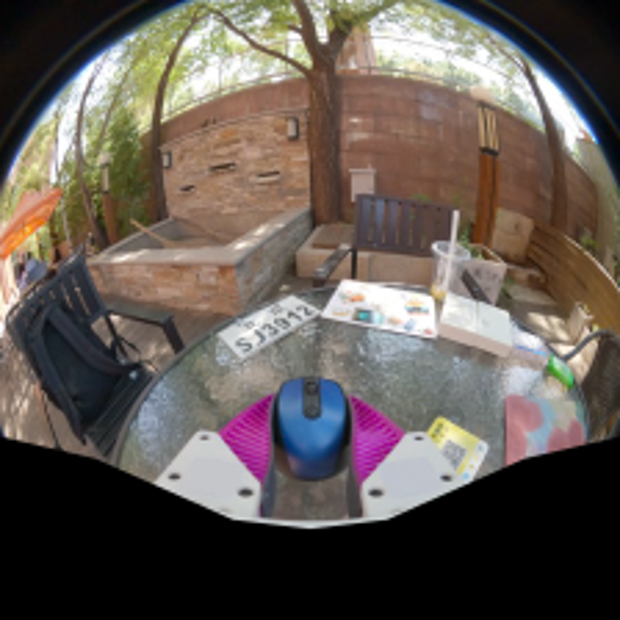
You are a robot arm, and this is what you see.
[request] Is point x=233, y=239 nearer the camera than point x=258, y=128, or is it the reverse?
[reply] That's point x=258, y=128.
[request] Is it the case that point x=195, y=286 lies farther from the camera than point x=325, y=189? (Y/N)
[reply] N
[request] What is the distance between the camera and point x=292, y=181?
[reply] It's about 9.3 feet away.
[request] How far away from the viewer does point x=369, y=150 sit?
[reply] Close to 8.4 feet.
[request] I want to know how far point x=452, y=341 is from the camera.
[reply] 1.2 feet or so.
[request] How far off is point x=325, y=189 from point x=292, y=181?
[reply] I get 1.6 feet.
